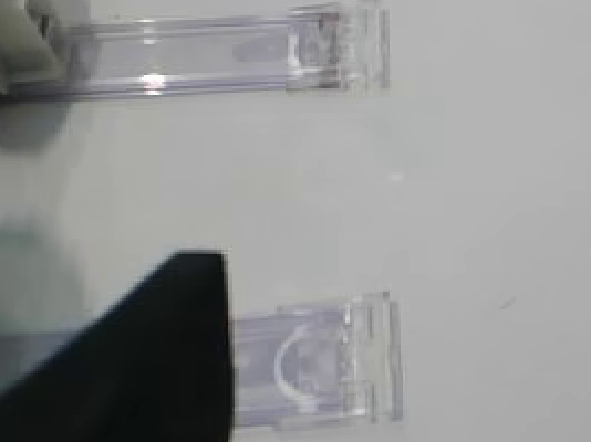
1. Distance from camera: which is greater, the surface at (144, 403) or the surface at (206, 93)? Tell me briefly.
The surface at (206, 93) is deeper.
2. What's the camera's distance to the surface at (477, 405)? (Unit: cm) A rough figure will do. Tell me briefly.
The surface at (477, 405) sits about 33cm away.
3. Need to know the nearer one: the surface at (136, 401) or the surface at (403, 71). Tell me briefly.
It's the surface at (136, 401).
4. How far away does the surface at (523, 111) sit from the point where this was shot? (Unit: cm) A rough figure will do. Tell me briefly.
38cm from the camera.
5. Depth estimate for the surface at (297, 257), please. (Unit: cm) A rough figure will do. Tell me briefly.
About 37cm.
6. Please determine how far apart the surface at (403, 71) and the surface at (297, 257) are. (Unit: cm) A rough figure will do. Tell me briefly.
roughly 8cm
